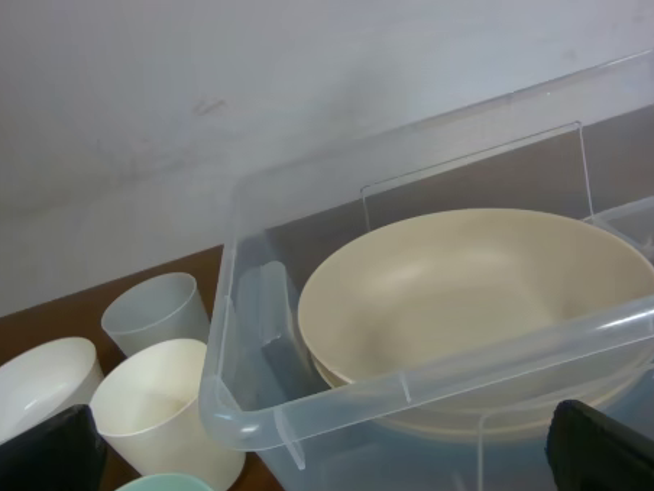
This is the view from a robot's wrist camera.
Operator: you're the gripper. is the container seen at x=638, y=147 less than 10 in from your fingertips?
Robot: No
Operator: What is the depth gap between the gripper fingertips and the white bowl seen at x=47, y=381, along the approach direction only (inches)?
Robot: About 10.2 in
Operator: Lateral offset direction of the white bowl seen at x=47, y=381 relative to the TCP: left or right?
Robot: Left
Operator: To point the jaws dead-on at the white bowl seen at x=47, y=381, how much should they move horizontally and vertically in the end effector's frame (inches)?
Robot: 10.1 in left / 8.3 in down
